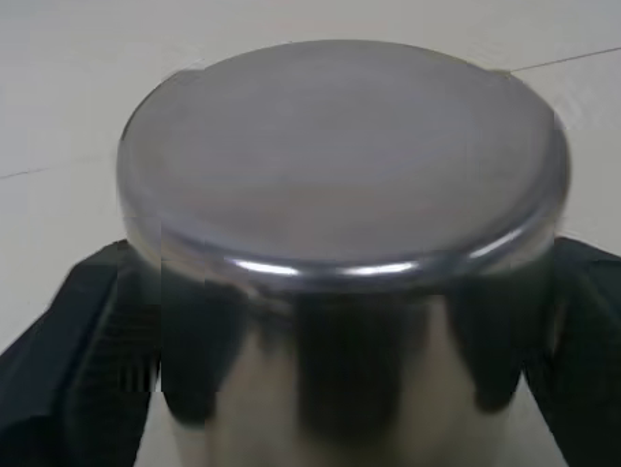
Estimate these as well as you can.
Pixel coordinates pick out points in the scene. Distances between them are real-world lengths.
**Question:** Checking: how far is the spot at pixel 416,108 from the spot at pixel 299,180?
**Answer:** 2.1cm

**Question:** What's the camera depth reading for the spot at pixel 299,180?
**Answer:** 6.3cm

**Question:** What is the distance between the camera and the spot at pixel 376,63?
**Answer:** 8.0cm

